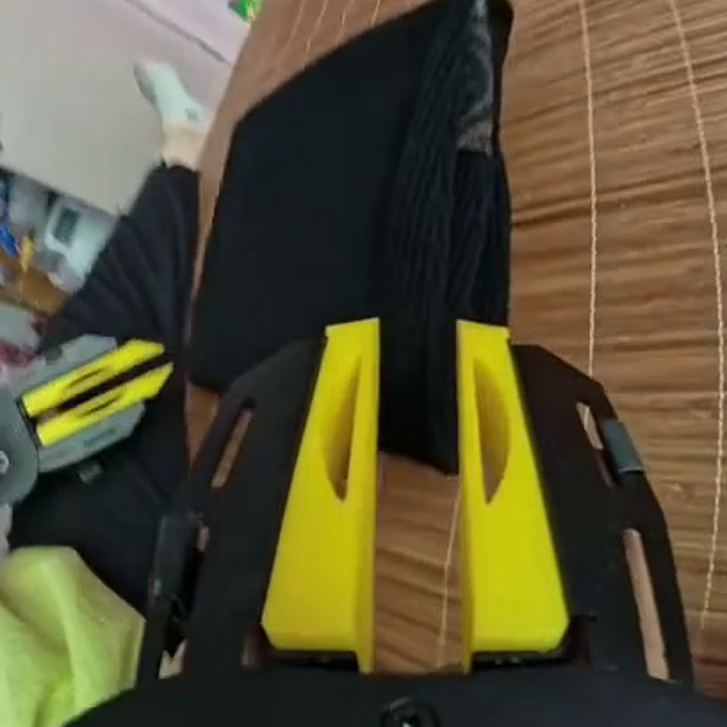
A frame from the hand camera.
Prompt: Give me the range from the camera to the spot at (66, 89).
Response: 1.75 metres

Prompt: Is the spot at (606, 344) more than 0.5 metres from where the picture was taken? Write 1 for yes and 0 for no.
Response: 0

Prompt: Camera distance of the spot at (726, 179)?
Response: 0.21 metres

Prompt: I need the actual distance from the spot at (66, 89) to the spot at (606, 344), not the on-screen one.
Response: 2.35 metres

Prompt: How far from the spot at (430, 638) is the spot at (726, 179)?
Response: 0.32 metres

Prompt: I want to know how far the spot at (635, 93) is from the camera.
Response: 0.26 metres

Prompt: What distance is the spot at (430, 638) from the camera at?
Response: 0.29 metres

